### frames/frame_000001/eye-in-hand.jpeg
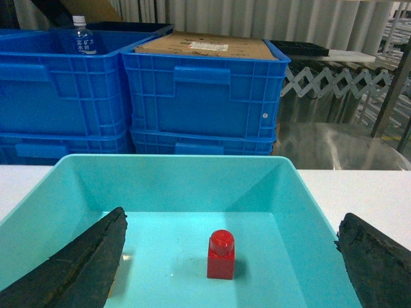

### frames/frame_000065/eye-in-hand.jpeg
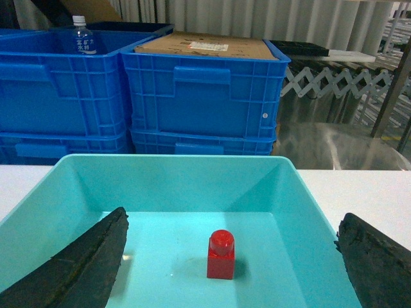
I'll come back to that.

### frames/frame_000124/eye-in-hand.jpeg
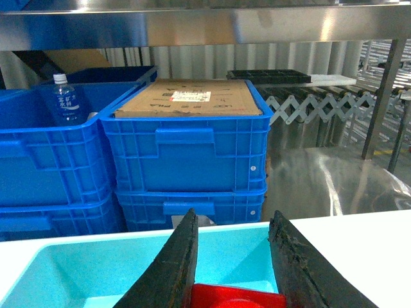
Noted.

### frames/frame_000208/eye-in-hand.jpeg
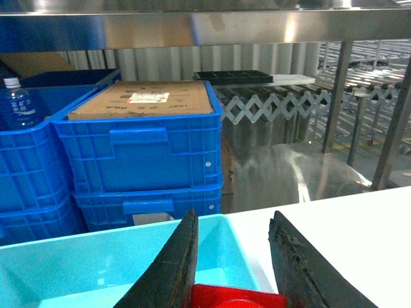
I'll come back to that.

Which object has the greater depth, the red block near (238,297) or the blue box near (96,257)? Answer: The blue box sits farther back.
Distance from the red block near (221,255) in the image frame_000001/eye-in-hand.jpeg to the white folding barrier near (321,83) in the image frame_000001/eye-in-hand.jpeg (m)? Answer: The distance is about 1.196 m.
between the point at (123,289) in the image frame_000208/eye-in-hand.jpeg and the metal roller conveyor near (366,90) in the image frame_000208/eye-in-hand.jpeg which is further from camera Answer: The metal roller conveyor near (366,90) in the image frame_000208/eye-in-hand.jpeg is further away.
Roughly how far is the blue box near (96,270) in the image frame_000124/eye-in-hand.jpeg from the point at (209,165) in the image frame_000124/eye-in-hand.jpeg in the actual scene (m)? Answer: 0.258 m or so.
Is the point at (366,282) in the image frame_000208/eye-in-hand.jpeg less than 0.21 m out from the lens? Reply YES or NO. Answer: NO.
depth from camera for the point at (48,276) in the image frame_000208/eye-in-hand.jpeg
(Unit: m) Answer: I'd estimate 0.360 m.
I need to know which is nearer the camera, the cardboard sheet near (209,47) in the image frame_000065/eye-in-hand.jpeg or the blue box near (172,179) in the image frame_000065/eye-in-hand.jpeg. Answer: Should be the blue box.
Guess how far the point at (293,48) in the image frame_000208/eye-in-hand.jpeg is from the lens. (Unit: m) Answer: Depth: 1.714 m.
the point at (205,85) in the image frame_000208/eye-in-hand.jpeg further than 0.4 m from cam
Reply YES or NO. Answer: YES.
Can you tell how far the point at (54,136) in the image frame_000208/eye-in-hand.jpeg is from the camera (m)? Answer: 0.483 m, roughly.
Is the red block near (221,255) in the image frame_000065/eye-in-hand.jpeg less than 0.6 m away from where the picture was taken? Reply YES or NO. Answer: YES.
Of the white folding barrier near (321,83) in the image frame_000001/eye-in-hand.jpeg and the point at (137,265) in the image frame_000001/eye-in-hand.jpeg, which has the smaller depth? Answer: That would be the point at (137,265) in the image frame_000001/eye-in-hand.jpeg.
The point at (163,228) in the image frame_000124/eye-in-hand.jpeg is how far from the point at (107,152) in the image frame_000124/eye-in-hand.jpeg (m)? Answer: Close to 0.201 m.
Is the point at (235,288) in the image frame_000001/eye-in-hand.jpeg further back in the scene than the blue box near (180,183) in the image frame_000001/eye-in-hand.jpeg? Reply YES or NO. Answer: NO.
